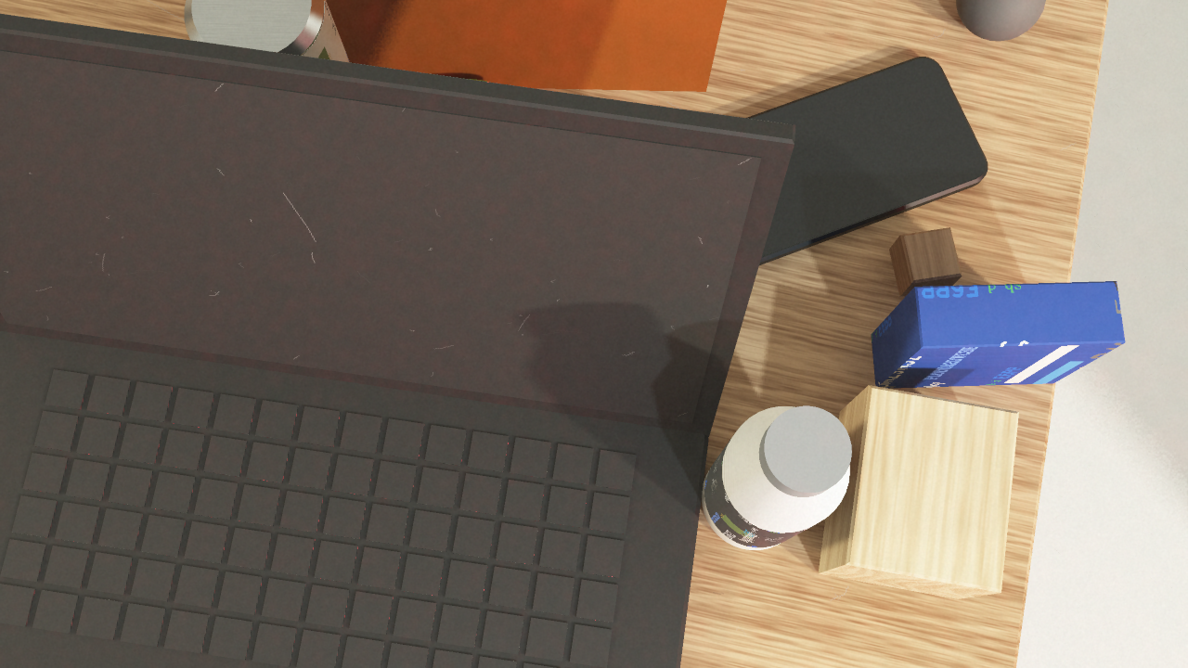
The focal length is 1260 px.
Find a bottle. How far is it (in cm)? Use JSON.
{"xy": [777, 477], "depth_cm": 42.8}
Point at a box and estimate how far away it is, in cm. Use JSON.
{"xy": [996, 334], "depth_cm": 50.3}
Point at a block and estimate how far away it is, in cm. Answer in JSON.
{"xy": [924, 260], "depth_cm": 56.9}
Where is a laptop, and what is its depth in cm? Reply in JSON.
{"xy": [355, 358], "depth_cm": 54.4}
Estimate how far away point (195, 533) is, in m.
0.546
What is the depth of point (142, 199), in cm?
46.4
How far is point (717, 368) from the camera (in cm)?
51.2
